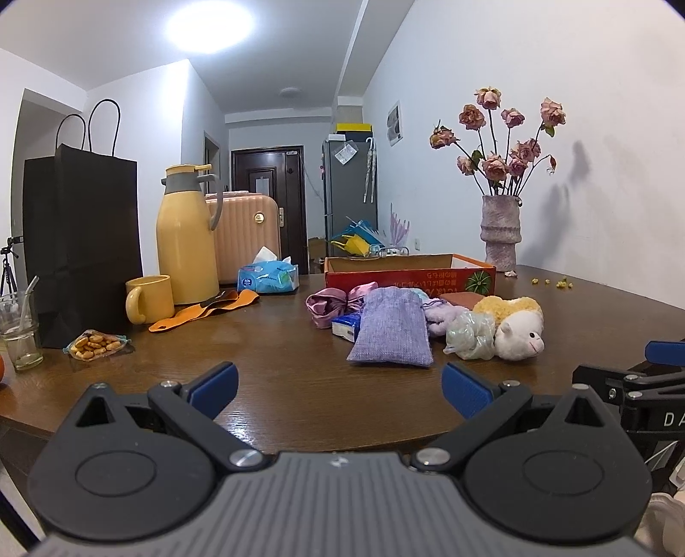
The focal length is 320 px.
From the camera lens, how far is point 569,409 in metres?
0.07

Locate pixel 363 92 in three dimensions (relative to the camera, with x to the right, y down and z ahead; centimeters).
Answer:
(28.2, -244.3, 350.6)

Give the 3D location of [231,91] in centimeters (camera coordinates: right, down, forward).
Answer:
(-144.1, -255.1, 345.8)

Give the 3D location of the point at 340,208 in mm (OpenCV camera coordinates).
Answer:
(-12, -829, 3356)

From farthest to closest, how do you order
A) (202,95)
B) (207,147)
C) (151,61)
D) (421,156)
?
(207,147) > (202,95) > (151,61) > (421,156)

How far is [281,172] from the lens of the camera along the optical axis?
4.84 metres

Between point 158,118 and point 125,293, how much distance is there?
291.5 centimetres

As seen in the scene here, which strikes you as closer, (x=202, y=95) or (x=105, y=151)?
(x=105, y=151)

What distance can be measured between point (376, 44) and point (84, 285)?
3.00 metres

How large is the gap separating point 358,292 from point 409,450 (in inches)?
12.45

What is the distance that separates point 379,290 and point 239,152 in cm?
503.8

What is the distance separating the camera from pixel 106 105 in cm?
231.5

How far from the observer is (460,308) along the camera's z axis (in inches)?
16.08

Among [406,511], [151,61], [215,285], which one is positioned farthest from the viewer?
[151,61]

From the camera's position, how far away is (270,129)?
182.85 inches

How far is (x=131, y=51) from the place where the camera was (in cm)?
188.7

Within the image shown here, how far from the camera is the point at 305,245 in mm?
5096

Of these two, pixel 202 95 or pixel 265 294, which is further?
pixel 202 95

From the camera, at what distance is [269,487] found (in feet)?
0.16

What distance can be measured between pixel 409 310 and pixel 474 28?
152.0cm

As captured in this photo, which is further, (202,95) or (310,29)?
(202,95)

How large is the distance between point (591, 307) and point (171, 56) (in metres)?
3.66

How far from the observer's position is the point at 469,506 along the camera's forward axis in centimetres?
4.3
